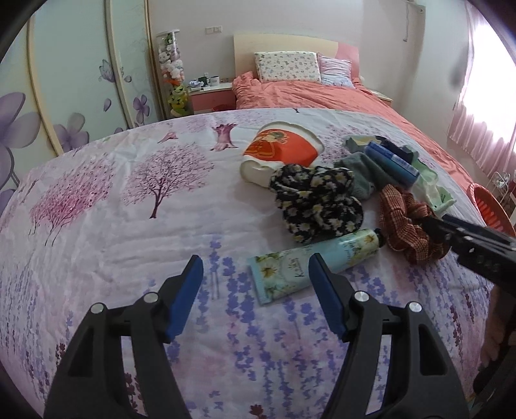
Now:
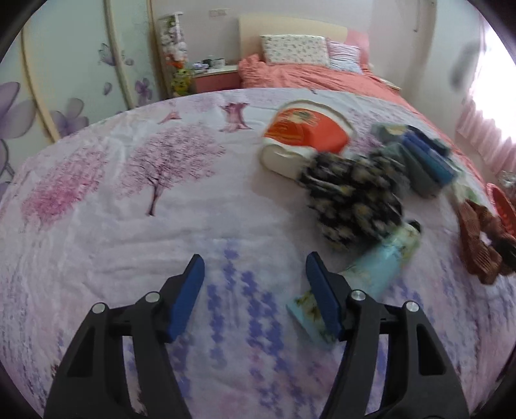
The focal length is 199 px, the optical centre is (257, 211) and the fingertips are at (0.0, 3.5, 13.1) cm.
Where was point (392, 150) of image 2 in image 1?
[353, 158]
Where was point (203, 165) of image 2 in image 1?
[195, 178]
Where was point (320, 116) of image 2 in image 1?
[290, 135]
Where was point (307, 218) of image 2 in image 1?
[277, 217]
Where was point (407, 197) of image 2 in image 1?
[371, 198]
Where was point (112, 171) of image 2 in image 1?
[119, 182]
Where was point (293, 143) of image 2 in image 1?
[267, 159]
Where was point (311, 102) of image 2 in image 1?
[285, 123]
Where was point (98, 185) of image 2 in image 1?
[107, 194]
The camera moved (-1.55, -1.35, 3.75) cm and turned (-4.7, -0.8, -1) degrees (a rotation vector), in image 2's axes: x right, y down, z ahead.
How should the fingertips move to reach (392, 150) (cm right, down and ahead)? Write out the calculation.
In image 1: (353, 158)
Lens distortion: too large to triangulate
Depth by eye ≈ 13.8 cm
Right of the camera ≈ 11.8 cm
Down from the camera ≈ -5.3 cm
From the fingertips = (right, down, depth) − fingertips = (11.8, -5.3, 13.8) − (0.0, 3.5, 13.1) = (11.8, -8.8, 0.7) cm
Would the fingertips close on that exact spot? no
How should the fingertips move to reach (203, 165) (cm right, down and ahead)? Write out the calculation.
In image 1: (195, 178)
Lens distortion: small
Corrected for the turn = (195, 178) rotated by (4.7, 0.8, 1) degrees = (198, 160)
Parallax in x = 198 − 203 = -5 px, too small to triangulate
Depth by eye ≈ 18.0 cm
Right of the camera ≈ -5.1 cm
Down from the camera ≈ -4.3 cm
From the fingertips = (right, down, depth) − fingertips = (-5.1, -4.3, 18.0) − (0.0, 3.5, 13.1) = (-5.1, -7.8, 4.9) cm
Would the fingertips close on that exact spot? no
